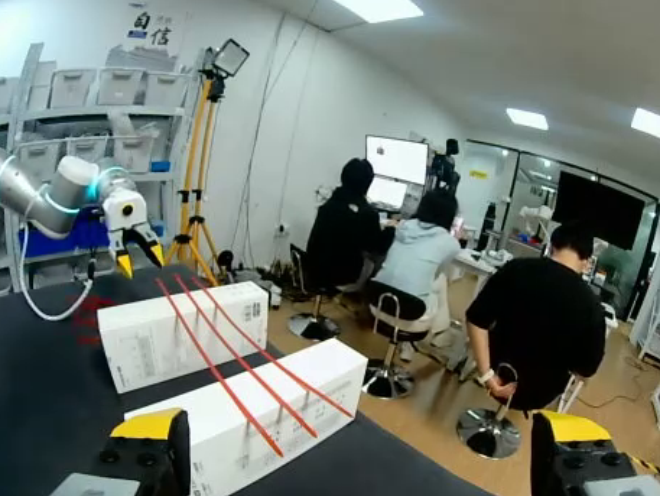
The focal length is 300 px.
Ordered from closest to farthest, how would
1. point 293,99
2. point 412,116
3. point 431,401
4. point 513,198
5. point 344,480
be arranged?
point 344,480 → point 431,401 → point 293,99 → point 412,116 → point 513,198

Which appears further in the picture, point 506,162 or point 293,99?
point 506,162

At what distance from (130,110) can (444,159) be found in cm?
304.9

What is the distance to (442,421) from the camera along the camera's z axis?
1340mm

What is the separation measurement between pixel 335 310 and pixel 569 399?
195.6 cm

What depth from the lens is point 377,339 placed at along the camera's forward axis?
85.21 inches

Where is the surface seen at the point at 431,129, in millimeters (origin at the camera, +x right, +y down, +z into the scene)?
(1641, -2042, 4680)

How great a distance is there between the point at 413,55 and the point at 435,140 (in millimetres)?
2084

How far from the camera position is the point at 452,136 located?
5.273 meters

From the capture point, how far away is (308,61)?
2.747m

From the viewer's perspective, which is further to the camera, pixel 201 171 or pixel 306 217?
pixel 306 217

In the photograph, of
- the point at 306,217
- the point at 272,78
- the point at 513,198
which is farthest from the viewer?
the point at 513,198

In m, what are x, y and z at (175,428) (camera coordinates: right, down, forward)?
(-0.050, 0.053, 0.073)

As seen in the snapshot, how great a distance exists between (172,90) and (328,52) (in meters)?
1.958

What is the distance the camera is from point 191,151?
5.694 ft

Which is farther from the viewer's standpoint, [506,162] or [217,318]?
[506,162]

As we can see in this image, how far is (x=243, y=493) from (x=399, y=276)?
1.207 m

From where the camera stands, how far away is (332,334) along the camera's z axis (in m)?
2.074

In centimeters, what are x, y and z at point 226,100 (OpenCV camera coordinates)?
(-91.9, -129.1, 232.6)

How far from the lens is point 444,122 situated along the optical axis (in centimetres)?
489.6

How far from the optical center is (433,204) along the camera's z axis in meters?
1.404

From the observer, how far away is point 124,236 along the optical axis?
1.644ft

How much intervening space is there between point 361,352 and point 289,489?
5.867 ft
